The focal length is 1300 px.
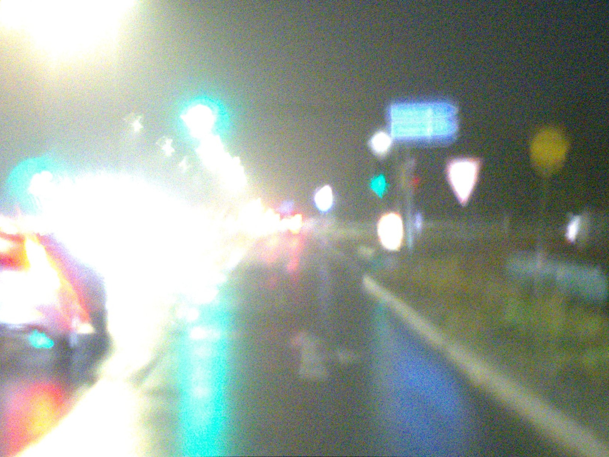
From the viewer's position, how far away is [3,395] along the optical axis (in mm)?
10676

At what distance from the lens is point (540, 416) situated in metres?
9.93

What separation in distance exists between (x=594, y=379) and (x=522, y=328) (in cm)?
463

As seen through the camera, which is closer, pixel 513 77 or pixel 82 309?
pixel 82 309

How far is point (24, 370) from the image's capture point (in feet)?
39.9

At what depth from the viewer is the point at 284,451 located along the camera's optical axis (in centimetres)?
853

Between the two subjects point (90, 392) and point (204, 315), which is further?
point (204, 315)

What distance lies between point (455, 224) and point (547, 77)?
635 centimetres

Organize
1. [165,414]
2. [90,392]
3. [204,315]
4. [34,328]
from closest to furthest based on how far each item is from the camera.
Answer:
[165,414] < [90,392] < [34,328] < [204,315]

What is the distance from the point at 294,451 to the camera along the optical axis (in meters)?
8.51

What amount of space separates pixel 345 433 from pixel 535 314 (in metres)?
7.01

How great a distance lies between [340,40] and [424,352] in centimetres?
1197

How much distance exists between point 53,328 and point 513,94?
122 feet

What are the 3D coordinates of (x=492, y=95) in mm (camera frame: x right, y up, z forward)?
(6952, 4904, 48234)

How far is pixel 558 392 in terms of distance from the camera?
10055mm

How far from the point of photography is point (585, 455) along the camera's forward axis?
856 centimetres

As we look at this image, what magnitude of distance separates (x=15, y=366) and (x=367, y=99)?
121 feet

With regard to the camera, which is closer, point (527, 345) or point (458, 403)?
point (527, 345)

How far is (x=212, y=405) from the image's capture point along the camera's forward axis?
10.4 m

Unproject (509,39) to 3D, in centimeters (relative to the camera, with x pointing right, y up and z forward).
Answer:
(752, 690, 4796)

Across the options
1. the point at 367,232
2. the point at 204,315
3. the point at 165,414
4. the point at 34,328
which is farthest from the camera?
the point at 367,232

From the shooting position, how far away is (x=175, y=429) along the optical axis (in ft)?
30.5

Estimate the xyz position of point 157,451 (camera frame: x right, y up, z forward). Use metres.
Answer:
(-0.94, -1.42, 8.37)
